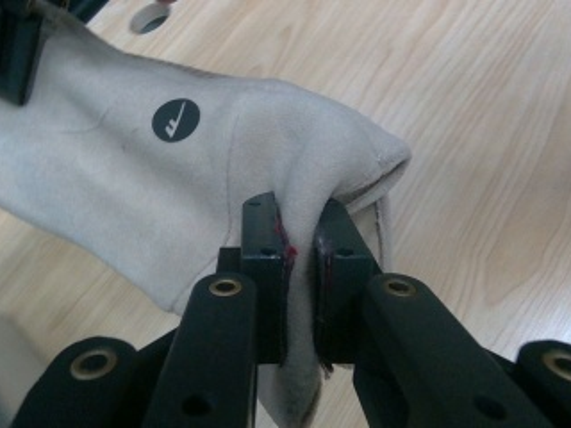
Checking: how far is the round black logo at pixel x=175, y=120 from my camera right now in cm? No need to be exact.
13 cm.
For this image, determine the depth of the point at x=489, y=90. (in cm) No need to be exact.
26 cm.
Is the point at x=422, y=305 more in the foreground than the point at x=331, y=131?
Yes.
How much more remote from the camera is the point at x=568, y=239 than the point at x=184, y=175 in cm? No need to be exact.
8 cm.
